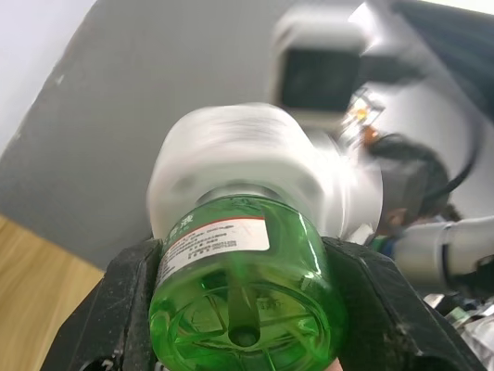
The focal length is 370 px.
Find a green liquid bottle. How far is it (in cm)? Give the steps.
Position in the image: (249, 320)
Edges: (154, 294), (336, 294)
Size in the image = 336 - 154 = 182 px
Real size ~ 3.7 cm
Distance = focal length * real size / size in the image = 370 * 3.7 / 182 = 7.5 cm
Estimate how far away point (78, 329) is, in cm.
6.3
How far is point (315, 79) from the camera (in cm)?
16.9
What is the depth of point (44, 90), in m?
0.628
